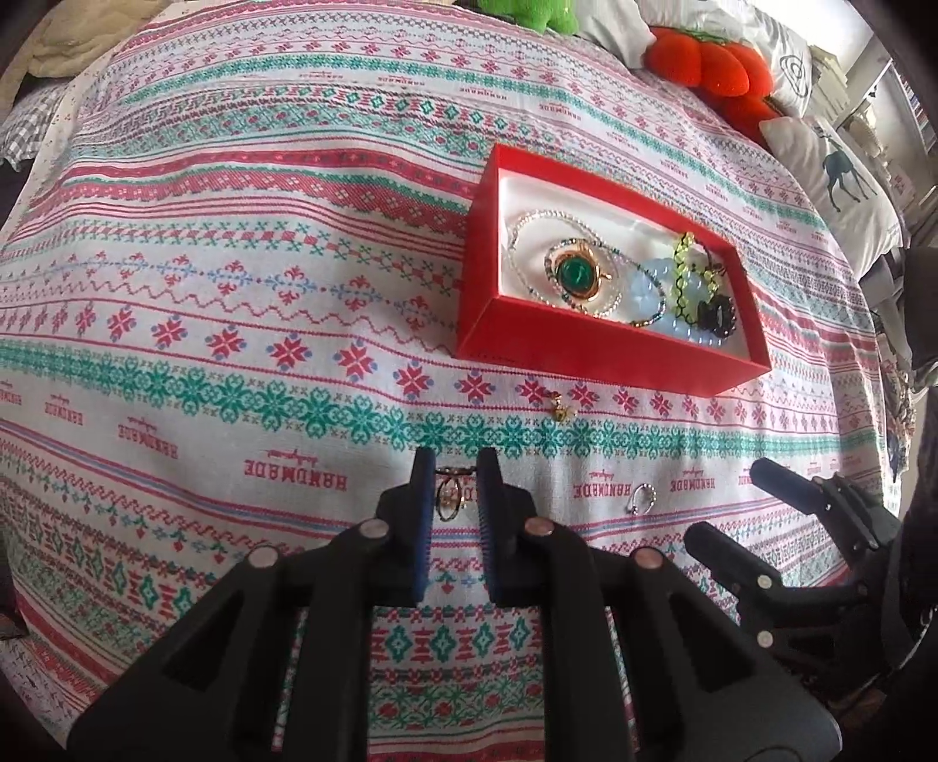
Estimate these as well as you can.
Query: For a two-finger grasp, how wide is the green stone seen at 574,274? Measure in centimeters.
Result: Probably around 1.7 cm.
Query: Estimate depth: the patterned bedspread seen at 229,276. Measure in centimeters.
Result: Its depth is about 13.6 cm.
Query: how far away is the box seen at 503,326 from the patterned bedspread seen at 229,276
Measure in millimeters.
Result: About 123 mm, straight-line.
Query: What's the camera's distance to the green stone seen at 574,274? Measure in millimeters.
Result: The camera is 142 mm from the green stone seen at 574,274.
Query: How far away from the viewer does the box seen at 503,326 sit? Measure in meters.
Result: 0.136 m, roughly.
